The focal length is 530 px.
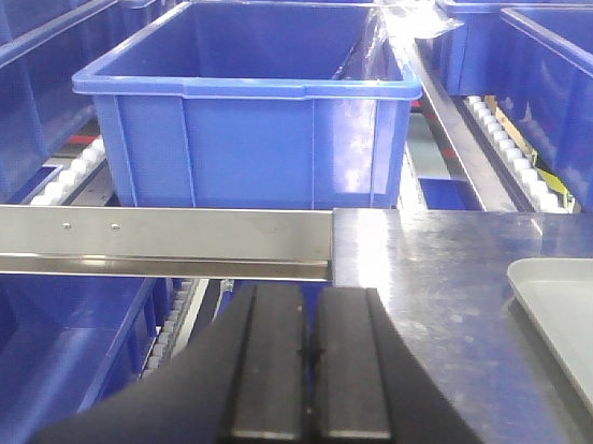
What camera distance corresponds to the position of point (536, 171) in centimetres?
72.1

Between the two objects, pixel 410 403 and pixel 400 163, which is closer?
pixel 410 403

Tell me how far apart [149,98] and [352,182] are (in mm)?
230

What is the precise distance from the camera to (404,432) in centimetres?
7.4

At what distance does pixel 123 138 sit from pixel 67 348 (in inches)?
22.20

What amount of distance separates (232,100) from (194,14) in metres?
0.477

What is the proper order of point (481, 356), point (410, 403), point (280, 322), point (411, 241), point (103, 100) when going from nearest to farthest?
point (410, 403)
point (280, 322)
point (481, 356)
point (411, 241)
point (103, 100)

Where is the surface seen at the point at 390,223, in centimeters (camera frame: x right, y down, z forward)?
(9.2, 0.2, 52.2)

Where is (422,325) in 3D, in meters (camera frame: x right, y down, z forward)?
(0.088, 0.072, 0.374)

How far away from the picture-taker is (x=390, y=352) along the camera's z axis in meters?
0.095

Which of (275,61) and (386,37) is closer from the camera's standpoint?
(386,37)

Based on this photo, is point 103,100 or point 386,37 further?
point 386,37

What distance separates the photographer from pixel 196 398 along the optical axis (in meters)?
0.076

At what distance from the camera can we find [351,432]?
75mm

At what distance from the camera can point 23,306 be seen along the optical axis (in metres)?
0.985

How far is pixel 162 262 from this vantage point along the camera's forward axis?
62.5 centimetres

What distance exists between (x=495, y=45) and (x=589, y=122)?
403 millimetres

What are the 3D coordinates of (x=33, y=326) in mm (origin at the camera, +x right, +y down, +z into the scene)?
(-480, 191, 989)

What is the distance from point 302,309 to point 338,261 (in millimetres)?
345

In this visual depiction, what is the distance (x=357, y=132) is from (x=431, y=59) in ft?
2.090

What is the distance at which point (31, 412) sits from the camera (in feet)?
3.014

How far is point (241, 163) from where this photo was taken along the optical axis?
0.571 metres

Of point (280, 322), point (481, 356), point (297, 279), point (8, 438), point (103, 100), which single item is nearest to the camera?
point (280, 322)
